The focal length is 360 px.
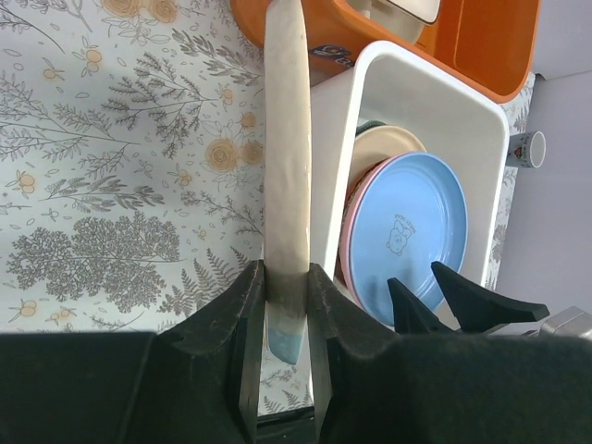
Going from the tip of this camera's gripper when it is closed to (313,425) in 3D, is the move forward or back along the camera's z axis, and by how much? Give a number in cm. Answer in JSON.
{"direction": "back", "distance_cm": 7.7}

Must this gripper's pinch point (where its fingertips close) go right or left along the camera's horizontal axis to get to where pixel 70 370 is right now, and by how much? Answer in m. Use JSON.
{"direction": "left", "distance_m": 0.018}

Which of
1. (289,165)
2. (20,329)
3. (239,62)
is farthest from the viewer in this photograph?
(239,62)

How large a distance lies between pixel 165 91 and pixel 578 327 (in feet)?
1.376

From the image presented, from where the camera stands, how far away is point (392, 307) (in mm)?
400

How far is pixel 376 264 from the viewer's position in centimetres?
40.7

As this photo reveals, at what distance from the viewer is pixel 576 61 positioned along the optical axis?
764 millimetres

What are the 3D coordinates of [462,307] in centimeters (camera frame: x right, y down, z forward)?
(19.1, 9.1, 39.8)

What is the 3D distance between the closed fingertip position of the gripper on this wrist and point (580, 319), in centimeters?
25.2

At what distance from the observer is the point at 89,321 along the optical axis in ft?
1.191

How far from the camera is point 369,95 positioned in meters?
0.402

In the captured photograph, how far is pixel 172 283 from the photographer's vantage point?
16.03 inches

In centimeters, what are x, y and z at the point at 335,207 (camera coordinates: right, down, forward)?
(3.9, -1.5, 30.8)

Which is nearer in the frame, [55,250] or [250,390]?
[250,390]

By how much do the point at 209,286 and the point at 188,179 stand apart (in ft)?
0.419

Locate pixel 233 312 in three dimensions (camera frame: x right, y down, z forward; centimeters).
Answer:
(-1.4, 2.2, 9.0)

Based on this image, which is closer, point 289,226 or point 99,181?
point 289,226

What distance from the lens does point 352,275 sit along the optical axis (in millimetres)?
359

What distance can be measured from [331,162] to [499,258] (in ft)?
2.314

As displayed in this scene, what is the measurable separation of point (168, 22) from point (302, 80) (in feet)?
1.082

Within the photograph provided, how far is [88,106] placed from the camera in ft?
1.119

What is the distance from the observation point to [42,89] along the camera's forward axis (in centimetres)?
31.9

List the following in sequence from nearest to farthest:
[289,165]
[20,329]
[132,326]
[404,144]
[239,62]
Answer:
[289,165]
[20,329]
[132,326]
[239,62]
[404,144]

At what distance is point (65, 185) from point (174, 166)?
0.106m

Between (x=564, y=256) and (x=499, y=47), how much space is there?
1.712 feet

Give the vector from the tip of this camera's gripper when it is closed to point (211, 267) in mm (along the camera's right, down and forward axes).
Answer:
(-91, 32, 282)

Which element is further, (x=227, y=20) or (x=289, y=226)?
(x=227, y=20)
